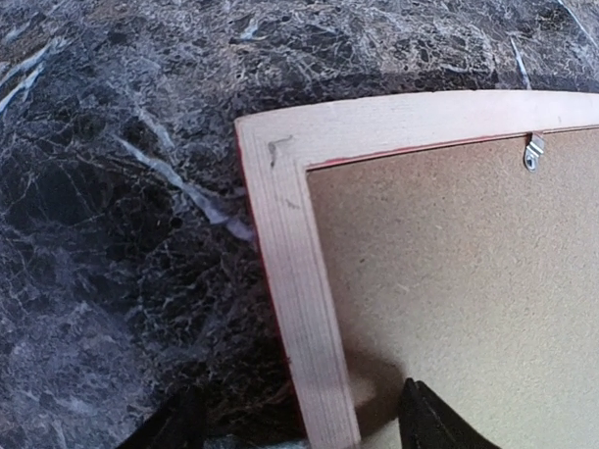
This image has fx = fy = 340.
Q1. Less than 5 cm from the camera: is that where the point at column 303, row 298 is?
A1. No.

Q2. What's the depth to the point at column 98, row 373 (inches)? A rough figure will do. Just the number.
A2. 4

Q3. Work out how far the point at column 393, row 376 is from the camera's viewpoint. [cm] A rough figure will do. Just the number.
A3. 10

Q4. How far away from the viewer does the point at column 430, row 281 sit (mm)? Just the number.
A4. 102

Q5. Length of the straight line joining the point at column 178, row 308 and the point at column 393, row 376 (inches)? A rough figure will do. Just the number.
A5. 3

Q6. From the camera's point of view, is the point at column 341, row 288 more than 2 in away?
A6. Yes.

